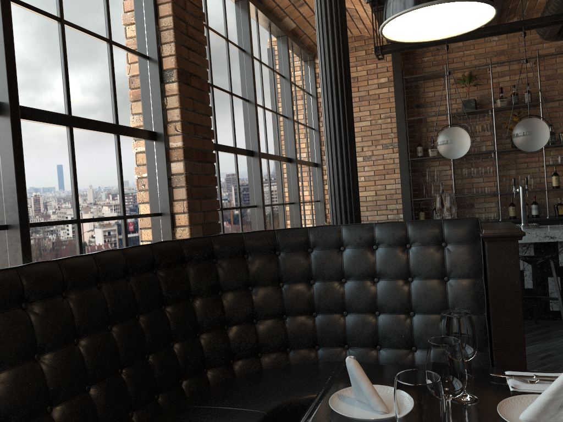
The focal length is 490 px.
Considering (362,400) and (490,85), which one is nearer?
(362,400)

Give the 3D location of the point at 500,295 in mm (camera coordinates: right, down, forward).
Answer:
(1032, 399, 2303)

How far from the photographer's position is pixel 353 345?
2.56 metres

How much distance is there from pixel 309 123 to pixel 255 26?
206cm

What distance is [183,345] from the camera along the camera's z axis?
229cm

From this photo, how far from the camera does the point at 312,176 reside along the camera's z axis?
704cm

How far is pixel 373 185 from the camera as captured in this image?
703 cm

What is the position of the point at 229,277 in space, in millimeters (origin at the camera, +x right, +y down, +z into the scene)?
(-272, 349, 2548)

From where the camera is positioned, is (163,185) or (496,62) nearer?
(163,185)

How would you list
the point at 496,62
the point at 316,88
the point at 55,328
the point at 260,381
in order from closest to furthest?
the point at 55,328, the point at 260,381, the point at 496,62, the point at 316,88

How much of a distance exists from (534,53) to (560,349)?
4.38m

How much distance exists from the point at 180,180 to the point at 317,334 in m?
1.43

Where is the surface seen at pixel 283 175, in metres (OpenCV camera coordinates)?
(0.02, -0.43, 5.84)

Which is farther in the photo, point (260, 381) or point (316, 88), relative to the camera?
point (316, 88)

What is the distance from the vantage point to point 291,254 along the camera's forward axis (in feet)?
8.80

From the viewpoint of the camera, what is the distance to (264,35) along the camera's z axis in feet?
18.2

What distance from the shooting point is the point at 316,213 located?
713 cm

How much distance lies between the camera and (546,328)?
14.9ft

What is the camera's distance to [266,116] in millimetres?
5428

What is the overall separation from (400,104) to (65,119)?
5.21 metres

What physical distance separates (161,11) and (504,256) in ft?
8.70

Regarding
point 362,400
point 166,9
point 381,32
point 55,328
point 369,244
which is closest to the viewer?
point 381,32

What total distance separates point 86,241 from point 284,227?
326cm
